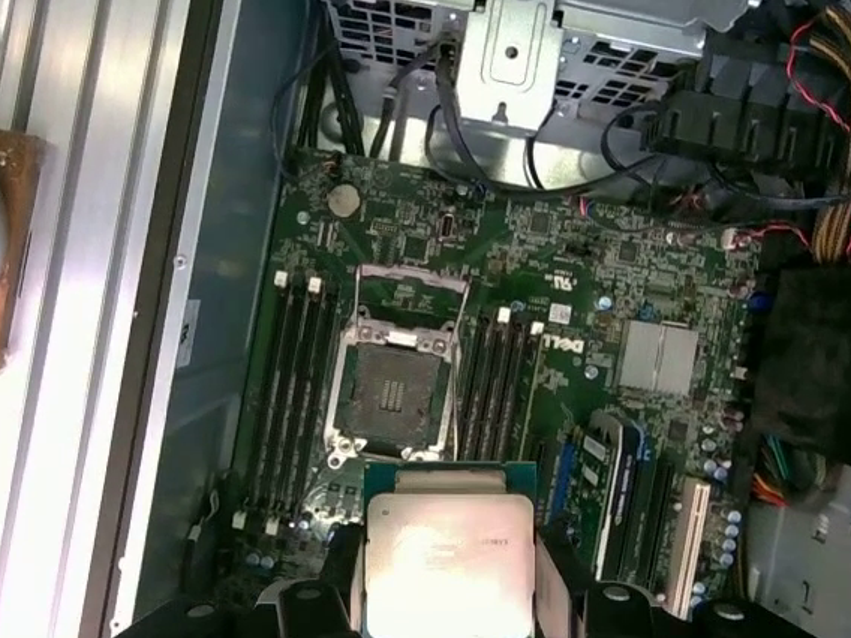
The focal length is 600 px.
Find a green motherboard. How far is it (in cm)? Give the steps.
Position in the image: (439, 321)
Edges: (251, 373), (732, 434)
Span in pixels = sqrt((732 - 251)^2 + (434 - 373)^2) = 485 px
Physical span ≈ 30.7 cm
Distance from the camera = focal length * physical span / span in pixels = 600 * 30.7 / 485 = 38.0 cm
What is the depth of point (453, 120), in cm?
30.3
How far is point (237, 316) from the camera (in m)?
0.33
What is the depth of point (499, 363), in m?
0.37
